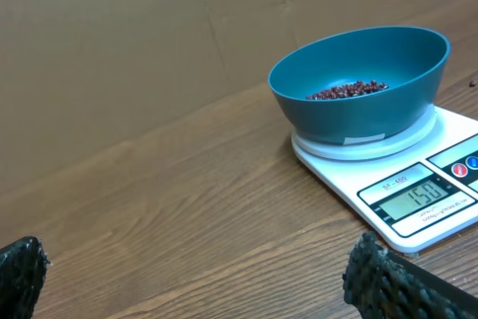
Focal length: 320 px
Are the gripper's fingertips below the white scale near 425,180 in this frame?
Yes.
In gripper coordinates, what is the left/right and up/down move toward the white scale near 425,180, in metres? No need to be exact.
Move 0.19m to the right and 0.08m down.
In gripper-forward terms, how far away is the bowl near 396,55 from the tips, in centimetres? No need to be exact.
30cm or so.
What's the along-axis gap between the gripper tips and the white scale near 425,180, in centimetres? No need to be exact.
Around 16cm to go.
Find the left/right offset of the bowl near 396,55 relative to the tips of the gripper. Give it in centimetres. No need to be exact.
Close to 22cm to the right.
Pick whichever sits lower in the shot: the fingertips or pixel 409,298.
In the shot, pixel 409,298 appears lower than the fingertips.
